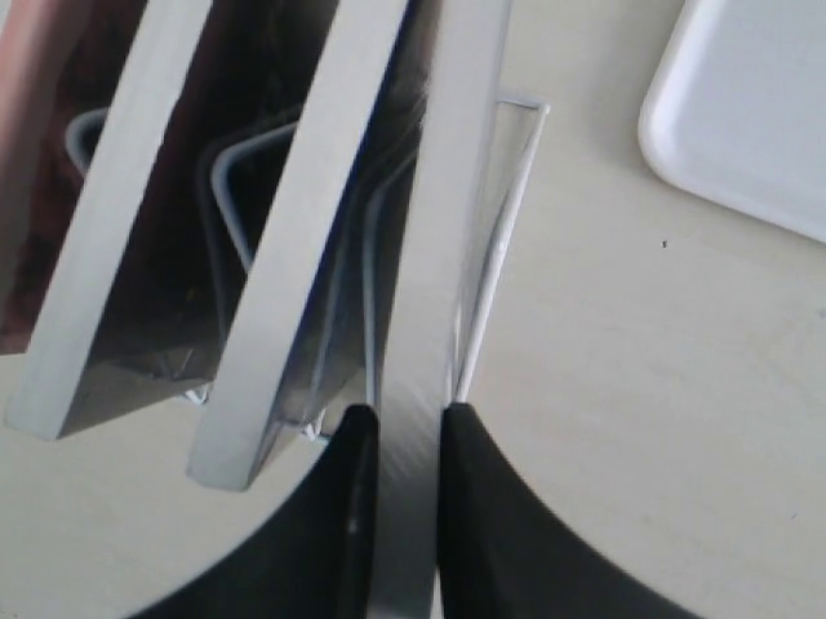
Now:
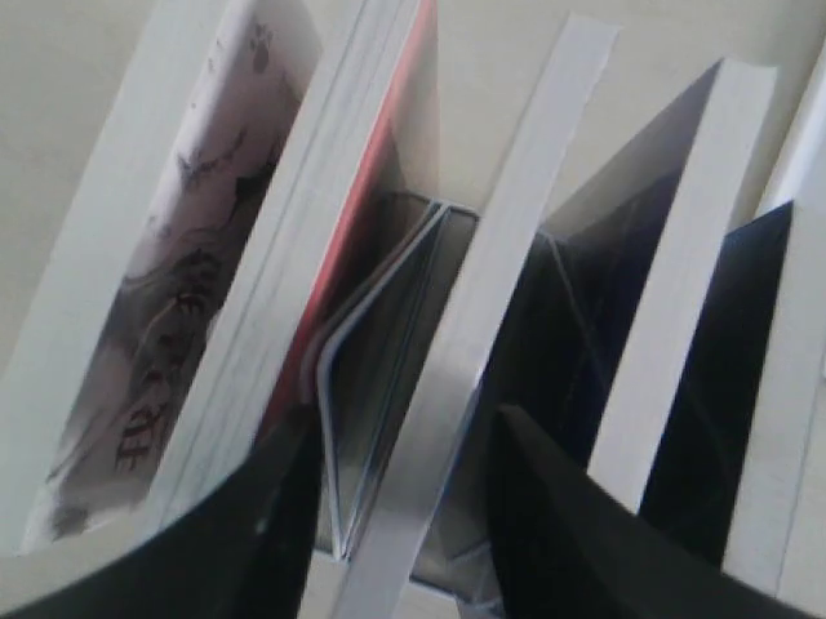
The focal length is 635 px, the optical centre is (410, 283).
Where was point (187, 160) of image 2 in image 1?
out of view
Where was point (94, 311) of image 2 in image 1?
out of view
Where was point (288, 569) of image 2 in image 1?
on the gripper
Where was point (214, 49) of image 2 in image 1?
out of view
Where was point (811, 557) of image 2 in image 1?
[727, 396]
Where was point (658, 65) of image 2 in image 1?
out of view
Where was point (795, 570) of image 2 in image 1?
[711, 410]
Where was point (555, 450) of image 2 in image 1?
on the gripper
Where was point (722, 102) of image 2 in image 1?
out of view
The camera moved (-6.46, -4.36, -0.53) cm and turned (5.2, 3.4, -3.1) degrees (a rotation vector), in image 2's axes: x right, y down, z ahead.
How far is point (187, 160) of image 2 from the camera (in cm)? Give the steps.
Same point in image 1: out of view, so can't triangulate
Depth ≈ 14.3 cm
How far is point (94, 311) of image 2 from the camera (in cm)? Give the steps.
Same point in image 1: out of view, so can't triangulate
Depth ≈ 13.1 cm
